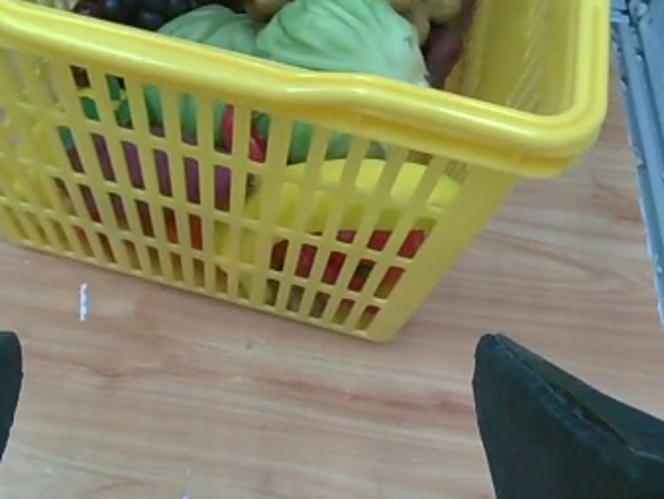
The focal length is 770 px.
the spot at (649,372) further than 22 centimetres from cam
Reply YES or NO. YES
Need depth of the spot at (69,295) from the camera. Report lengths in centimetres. The camera is 46.9 centimetres from the spot at (69,295).
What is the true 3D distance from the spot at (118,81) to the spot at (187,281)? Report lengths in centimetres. I get 15.0 centimetres.
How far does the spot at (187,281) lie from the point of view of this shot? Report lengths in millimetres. Approximately 458 millimetres.
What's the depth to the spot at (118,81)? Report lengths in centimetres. 34.3 centimetres, roughly.
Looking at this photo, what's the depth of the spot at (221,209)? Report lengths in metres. It's 0.381 metres away.
